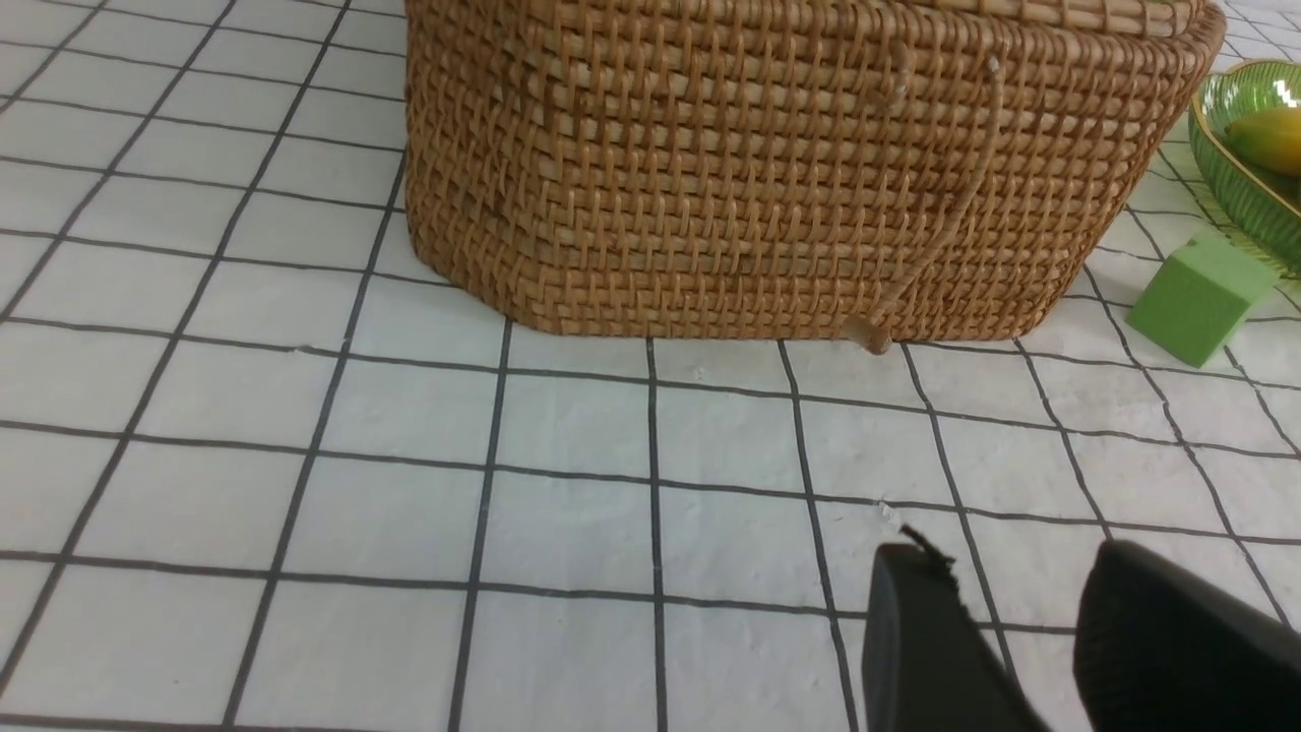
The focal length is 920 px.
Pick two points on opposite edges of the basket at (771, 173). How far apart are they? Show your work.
Actual size ≈ 24.9 cm
Edges: (405, 176), (1141, 176)
Size in the image = 1141 - 405 = 736 px
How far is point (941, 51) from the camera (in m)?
0.26
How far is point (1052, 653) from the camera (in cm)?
26.1
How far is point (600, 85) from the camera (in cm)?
25.4
